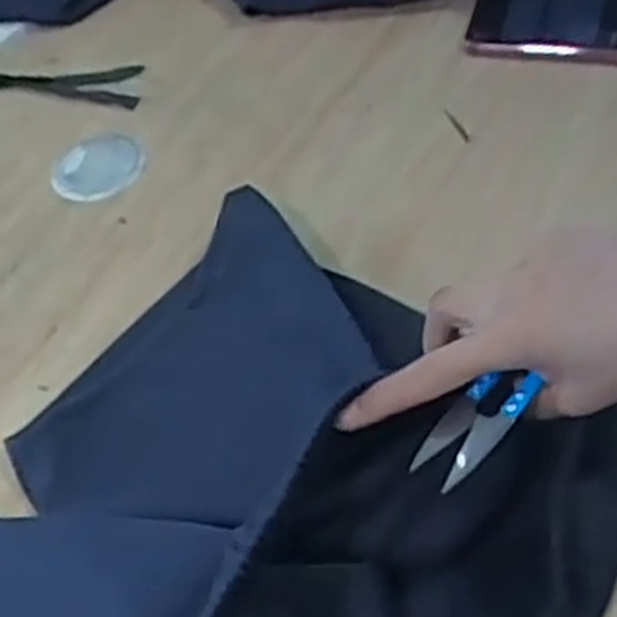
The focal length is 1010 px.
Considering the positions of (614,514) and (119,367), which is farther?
(119,367)

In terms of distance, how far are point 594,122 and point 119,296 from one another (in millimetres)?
340

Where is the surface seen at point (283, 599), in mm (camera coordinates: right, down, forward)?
(-11, 129, 446)

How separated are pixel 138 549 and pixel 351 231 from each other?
246 millimetres

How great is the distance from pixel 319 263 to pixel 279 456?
13.8cm

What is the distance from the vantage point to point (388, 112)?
72.9cm

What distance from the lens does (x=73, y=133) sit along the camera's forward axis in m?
0.78

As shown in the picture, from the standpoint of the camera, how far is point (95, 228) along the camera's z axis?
27.80 inches

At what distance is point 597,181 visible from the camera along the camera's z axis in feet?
2.13

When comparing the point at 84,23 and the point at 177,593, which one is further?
the point at 84,23

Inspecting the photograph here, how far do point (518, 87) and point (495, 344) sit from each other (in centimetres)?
35.2

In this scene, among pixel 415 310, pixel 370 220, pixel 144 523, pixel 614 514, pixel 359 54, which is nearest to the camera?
pixel 614 514

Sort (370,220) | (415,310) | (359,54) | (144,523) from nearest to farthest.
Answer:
(144,523)
(415,310)
(370,220)
(359,54)

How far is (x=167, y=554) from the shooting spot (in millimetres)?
514

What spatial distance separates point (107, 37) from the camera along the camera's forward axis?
0.82 meters

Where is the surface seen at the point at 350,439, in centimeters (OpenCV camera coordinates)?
(1.8, 5.7, 43.8)

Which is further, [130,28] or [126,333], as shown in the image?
[130,28]

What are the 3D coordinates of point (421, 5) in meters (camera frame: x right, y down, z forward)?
(0.088, -0.236, 0.795)

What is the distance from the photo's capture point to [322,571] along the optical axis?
0.47 metres

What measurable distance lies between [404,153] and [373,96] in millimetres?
66

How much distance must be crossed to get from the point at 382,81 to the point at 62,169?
0.24 metres

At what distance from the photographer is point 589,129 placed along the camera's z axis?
2.253 feet

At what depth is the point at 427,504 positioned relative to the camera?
46.1cm
